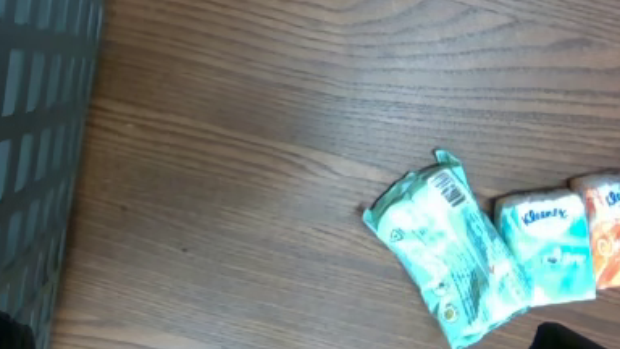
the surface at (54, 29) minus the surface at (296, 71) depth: -0.13 metres.
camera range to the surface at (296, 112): 0.37 metres.
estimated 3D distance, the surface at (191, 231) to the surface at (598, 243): 0.28 metres.
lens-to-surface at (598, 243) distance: 0.37 metres.
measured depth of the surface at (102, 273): 0.38 metres.
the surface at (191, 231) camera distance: 0.38 metres.
